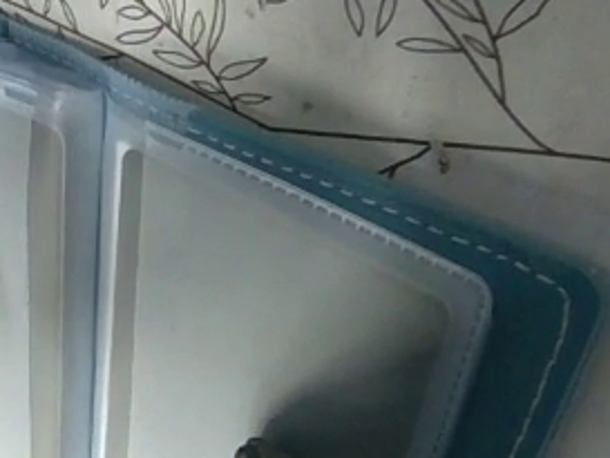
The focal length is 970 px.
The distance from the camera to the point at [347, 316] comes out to 132mm.
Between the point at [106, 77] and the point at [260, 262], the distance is 38mm.
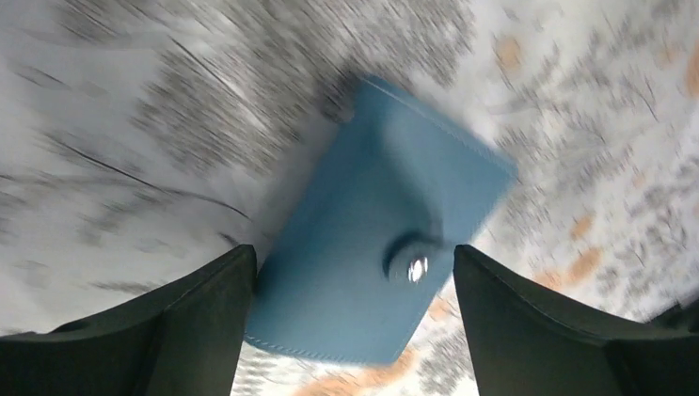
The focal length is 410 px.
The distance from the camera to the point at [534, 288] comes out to 98mm.
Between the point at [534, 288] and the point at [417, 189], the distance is 59mm.
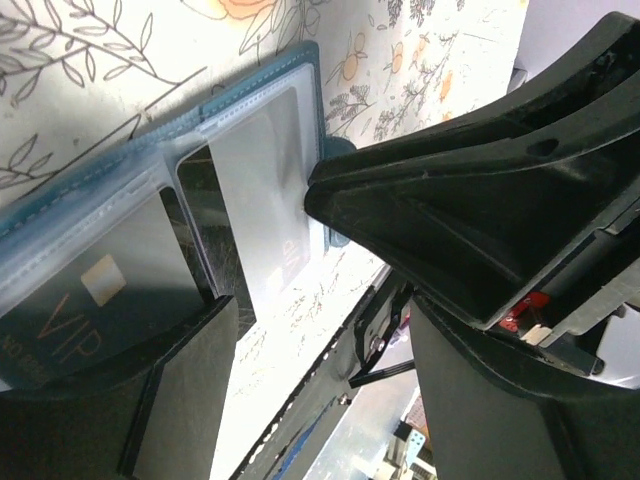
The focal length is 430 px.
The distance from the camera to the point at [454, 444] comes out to 97mm.
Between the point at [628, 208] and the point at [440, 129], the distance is 66mm.
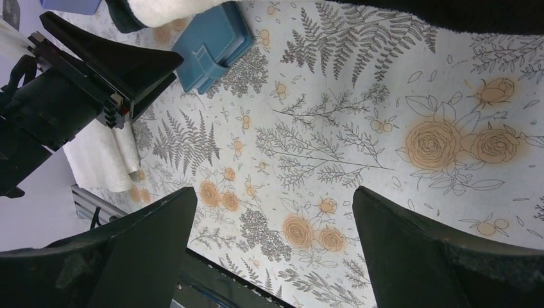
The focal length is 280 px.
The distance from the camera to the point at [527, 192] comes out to 199mm.
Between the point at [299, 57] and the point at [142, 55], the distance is 160mm.
